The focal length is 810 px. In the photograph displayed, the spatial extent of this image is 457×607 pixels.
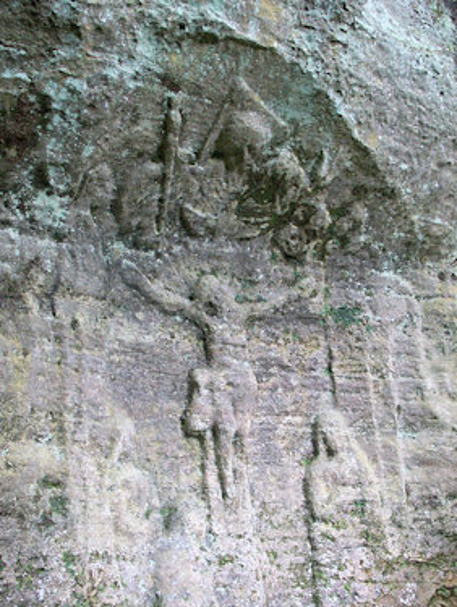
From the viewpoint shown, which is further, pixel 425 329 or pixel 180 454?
pixel 425 329

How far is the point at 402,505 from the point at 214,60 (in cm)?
286

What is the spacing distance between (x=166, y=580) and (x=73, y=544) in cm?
56

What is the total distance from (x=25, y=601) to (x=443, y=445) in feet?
9.14

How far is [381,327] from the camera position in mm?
5326

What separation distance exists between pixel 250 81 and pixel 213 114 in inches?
10.8

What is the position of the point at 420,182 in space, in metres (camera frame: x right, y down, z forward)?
(1.27, -0.80, 5.41)

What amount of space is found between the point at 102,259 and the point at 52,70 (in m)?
1.05

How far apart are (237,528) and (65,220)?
6.47 feet

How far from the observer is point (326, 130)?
496 cm

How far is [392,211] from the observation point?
537 cm

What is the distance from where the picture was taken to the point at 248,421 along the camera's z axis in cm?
479

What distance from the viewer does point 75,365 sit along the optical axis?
14.3 feet

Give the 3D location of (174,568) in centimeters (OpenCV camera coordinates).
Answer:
(-29, 142, 422)

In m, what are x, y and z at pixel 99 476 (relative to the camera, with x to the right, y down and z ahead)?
(-0.68, 0.92, 4.22)

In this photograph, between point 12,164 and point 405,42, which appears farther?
point 405,42

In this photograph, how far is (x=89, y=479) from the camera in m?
4.18

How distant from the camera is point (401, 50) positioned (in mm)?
5228

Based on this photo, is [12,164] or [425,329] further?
[425,329]

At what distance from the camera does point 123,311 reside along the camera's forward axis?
183 inches

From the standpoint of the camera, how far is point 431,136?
5.39 m
